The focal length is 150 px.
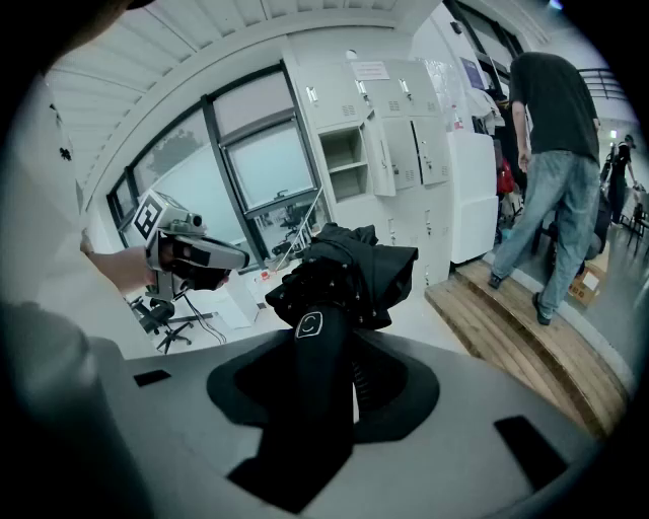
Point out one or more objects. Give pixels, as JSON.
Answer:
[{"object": "canopy", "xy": [355, 269]}]

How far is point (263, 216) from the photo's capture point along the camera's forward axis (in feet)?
5.600

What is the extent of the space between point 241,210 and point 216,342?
1564 mm

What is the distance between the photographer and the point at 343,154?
112.8 centimetres

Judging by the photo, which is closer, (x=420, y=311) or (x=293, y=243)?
(x=420, y=311)

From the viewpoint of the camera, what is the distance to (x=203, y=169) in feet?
4.421

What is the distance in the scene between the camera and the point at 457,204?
2.892ft

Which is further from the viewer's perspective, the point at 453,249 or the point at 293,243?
the point at 293,243

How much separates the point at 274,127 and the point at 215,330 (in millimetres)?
2454

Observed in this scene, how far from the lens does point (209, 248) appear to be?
0.159 meters

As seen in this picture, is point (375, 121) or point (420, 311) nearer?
point (375, 121)

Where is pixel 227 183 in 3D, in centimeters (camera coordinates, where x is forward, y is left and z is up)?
(136.5, 102.9, 76.7)

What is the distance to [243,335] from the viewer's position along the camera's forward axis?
147.8cm

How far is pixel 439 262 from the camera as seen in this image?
1.114 meters

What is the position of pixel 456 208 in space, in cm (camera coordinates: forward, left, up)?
(90.2, -97.3, 35.9)

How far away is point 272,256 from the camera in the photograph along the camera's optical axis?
6.414ft

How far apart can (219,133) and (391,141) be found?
1.739 m

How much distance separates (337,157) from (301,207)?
70.9cm
